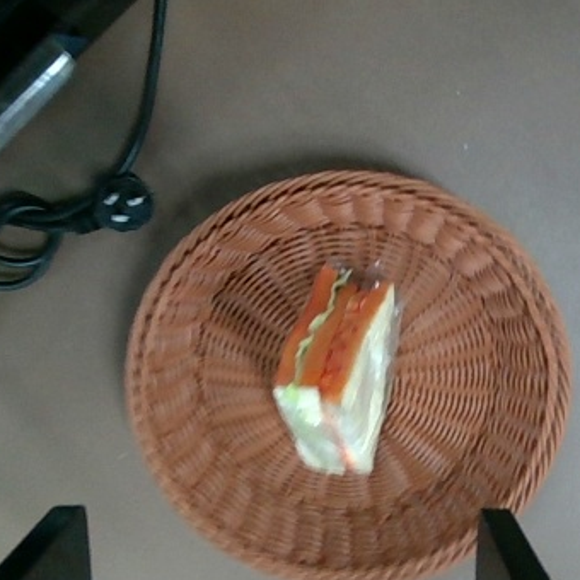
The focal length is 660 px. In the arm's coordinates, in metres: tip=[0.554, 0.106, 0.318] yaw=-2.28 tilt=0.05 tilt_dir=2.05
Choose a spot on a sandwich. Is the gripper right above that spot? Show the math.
Sandwich: pixel (342, 374)
Going straight down, the gripper lands at: (322, 304)
Gap right in the picture: about 0.012 m
Gap up in the picture: about -0.026 m
Picture right, in the arm's axes = (cos(yaw), sin(yaw)) = (cos(-2.28), sin(-2.28)) = (-0.651, -0.759)
Picture up, in the arm's axes = (-sin(yaw), cos(yaw)) = (0.759, -0.651)
Move = gap right * picture right + gap up * picture up = 0.012 * (-0.651, -0.759) + (-0.026) * (0.759, -0.651) = (-0.028, 0.008) m
Goal = tip + move = (0.554, 0.106) + (-0.028, 0.008) = (0.526, 0.114) m
Distance to move = sqrt((-0.028)^2 + 0.008^2) = 0.029 m
Lined up (within 0.02 m)? 0.029 >= 0.02, so no
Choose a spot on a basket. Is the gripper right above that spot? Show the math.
Basket: pixel (469, 468)
Going straight down, the gripper lands at: (322, 304)
Gap right in the picture: about 0.104 m
Gap up in the picture: about -0.133 m
Picture right, in the arm's axes = (cos(yaw), sin(yaw)) = (cos(-2.28), sin(-2.28)) = (-0.651, -0.759)
Picture up, in the arm's axes = (-sin(yaw), cos(yaw)) = (0.759, -0.651)
Move = gap right * picture right + gap up * picture up = 0.104 * (-0.651, -0.759) + (-0.133) * (0.759, -0.651) = (-0.169, 0.008) m
Goal = tip + move = (0.554, 0.106) + (-0.169, 0.008) = (0.385, 0.114) m
Distance to move = sqrt((-0.169)^2 + 0.008^2) = 0.169 m
Lined up (within 0.02 m)? 0.169 >= 0.02, so no
